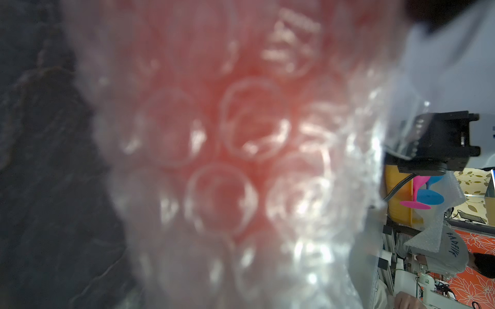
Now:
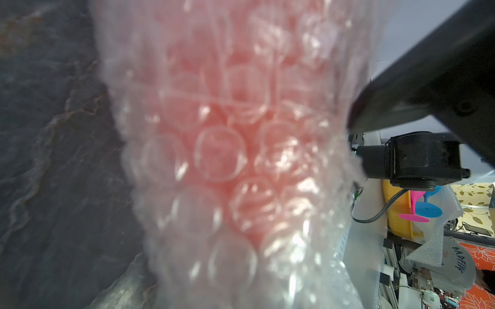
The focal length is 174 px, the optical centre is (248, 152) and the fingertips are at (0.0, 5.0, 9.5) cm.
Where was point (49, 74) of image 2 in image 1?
[15, 18]
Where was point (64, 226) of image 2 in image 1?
[45, 206]
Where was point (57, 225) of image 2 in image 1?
[37, 204]
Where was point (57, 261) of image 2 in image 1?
[39, 246]
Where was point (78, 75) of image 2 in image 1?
[52, 23]
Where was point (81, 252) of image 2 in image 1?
[68, 235]
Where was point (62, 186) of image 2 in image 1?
[40, 158]
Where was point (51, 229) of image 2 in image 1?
[29, 209]
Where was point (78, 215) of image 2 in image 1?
[62, 193]
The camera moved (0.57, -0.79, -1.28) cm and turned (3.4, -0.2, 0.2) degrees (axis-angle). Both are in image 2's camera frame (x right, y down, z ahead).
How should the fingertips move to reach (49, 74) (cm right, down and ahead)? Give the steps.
Same point in image 1: (15, 18)
Lens distortion: small
Corrected for the turn = (15, 18) rotated by (-3.4, 0.2, -0.2) degrees = (26, 35)
Disparity in y = 35 - 74 = -39 px
Pixels from centre = 35 - 152 = -117 px
Depth = (focal length * move down - pixels from centre * move ahead) / disparity = (174 * (-0.79) - (-117) * (-1.28)) / (-39) = (-137.46 - 149.76) / (-39) = -287.22 / (-39) = 7.4 cm
Right of the camera: about -8.4 cm
Down from the camera: about -3.1 cm
From the fingertips = (right, down, depth) - fingertips = (-8.4, -3.1, 7.4) - (0.0, 5.0, 9.5) = (-8.4, -8.1, -2.1) cm
Between the fingers? no
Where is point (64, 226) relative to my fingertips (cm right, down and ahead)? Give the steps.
Same point in image 1: (45, 206)
Lens distortion: small
Corrected for the turn = (45, 206) rotated by (-3.4, 0.2, -0.2) degrees = (42, 218)
Disparity in x = 42 - 64 = -22 px
Pixels from centre = 42 - 248 = -206 px
Depth = (focal length * move right - pixels from centre * move ahead) / disparity = (174 * 0.57 - (-206) * (-1.28)) / (-22) = (99.18 - 263.68) / (-22) = -164.5 / (-22) = 7.5 cm
Right of the camera: about -8.0 cm
Down from the camera: about 3.0 cm
From the fingertips = (right, down, depth) - fingertips = (-8.0, 3.0, 7.5) - (0.0, 5.0, 9.5) = (-8.0, -2.0, -2.0) cm
Between the fingers? no
